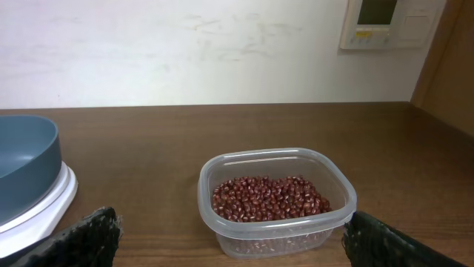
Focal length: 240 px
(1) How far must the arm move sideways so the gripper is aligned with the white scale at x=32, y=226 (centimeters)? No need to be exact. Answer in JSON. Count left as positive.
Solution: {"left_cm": 23}
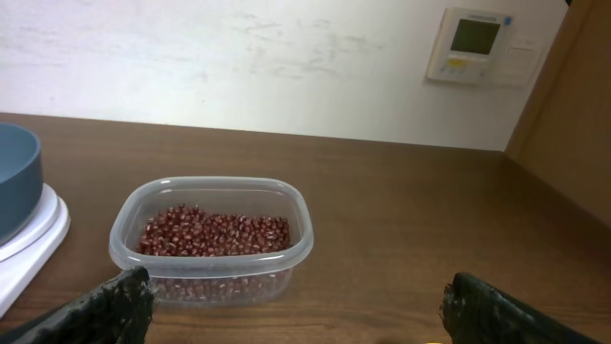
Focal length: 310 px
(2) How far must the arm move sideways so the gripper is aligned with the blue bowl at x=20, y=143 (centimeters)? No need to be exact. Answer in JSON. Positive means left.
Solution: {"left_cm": 27}
